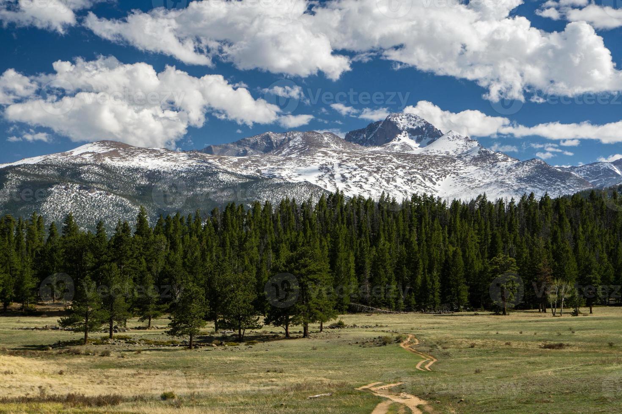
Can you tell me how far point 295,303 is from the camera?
225 ft

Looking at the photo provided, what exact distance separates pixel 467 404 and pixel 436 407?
1.64 meters

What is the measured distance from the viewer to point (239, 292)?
6675 cm

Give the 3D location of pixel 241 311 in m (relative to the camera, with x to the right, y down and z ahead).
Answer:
(-10.17, 15.33, 65.38)

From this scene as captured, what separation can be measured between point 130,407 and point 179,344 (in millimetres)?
38001

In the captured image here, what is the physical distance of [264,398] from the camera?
2781 centimetres

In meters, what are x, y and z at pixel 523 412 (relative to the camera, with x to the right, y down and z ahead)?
(9.66, 9.35, 20.20)

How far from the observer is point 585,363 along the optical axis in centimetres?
3375

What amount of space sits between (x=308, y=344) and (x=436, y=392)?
33288mm

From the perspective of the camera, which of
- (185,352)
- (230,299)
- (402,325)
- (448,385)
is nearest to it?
(448,385)

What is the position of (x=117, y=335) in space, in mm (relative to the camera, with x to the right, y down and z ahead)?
(-30538, 20303, 70312)

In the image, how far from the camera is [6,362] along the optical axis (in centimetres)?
4059

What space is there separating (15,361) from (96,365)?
7.13 metres

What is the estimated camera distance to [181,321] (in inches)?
2312

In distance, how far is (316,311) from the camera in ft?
225

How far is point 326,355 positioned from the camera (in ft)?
159

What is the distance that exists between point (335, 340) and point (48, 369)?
34346 mm

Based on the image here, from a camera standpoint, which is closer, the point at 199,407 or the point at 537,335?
the point at 199,407

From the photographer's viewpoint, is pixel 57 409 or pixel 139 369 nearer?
pixel 57 409

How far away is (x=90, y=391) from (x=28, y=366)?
45.1 feet

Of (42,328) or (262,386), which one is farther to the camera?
(42,328)

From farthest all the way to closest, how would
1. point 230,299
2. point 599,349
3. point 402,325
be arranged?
point 402,325 > point 230,299 > point 599,349

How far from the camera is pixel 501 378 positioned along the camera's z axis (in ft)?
98.4
